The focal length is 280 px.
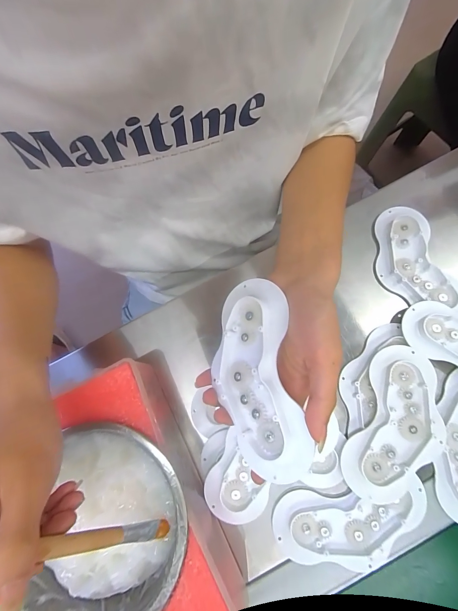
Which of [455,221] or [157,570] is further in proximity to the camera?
[455,221]

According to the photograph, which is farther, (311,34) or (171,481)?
(171,481)

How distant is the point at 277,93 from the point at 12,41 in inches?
7.10

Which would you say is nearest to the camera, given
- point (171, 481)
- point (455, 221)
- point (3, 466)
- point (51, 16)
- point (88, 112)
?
point (51, 16)

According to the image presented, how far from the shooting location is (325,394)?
0.631 ft

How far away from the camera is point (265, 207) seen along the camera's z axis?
1.237ft

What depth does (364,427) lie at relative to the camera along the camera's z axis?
0.949 ft

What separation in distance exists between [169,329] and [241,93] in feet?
1.54

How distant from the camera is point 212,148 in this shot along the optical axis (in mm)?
277

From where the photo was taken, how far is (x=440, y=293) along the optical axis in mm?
320

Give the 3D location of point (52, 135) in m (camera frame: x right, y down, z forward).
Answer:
(-0.133, -0.127, 0.213)

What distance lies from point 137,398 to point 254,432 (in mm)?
119

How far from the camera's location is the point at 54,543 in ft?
0.60

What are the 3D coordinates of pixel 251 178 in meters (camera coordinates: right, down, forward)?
(0.027, -0.148, 0.330)

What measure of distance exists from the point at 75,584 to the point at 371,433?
0.30 m

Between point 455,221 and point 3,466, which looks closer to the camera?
point 3,466

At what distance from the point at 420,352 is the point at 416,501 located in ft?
0.47

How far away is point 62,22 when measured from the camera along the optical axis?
0.15 metres

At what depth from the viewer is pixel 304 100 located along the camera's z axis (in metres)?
0.24

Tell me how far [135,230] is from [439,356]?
14.59 inches

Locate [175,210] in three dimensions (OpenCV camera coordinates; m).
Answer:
(-0.067, -0.119, 0.355)

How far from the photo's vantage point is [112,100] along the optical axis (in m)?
0.19

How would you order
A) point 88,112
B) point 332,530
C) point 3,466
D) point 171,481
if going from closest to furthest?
point 3,466, point 88,112, point 171,481, point 332,530
